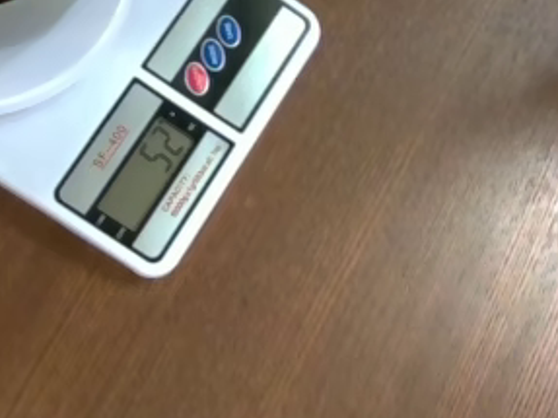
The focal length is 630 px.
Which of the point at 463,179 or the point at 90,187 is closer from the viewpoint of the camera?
the point at 90,187

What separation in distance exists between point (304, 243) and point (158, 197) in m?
0.073

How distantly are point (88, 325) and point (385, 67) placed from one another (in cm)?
19.6

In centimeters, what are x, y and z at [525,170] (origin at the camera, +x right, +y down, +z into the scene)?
(11.9, -1.8, 33.6)

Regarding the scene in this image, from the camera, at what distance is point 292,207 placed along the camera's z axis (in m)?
0.308

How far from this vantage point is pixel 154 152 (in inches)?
11.13

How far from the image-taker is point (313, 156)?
0.317 metres

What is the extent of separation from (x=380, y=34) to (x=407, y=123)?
0.163 ft

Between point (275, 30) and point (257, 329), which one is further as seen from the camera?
point (275, 30)

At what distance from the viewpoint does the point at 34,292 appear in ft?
0.901

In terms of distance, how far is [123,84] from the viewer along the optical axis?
0.285 metres

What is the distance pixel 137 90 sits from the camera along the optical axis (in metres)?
0.286

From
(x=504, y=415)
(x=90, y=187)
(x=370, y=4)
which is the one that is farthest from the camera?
(x=370, y=4)

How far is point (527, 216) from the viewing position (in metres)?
0.329

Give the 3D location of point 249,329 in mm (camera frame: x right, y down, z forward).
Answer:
(-14, 55, 290)

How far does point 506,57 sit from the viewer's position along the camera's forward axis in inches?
13.78

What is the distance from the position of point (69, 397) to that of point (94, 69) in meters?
0.149

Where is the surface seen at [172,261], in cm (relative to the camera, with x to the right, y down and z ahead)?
(-4.8, 2.3, 27.6)

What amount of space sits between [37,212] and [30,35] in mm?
80

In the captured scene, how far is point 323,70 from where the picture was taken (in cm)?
33.0

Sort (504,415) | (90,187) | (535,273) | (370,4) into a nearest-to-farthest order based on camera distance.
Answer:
(90,187)
(504,415)
(535,273)
(370,4)

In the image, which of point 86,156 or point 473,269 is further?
point 473,269

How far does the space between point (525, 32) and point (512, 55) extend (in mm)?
16
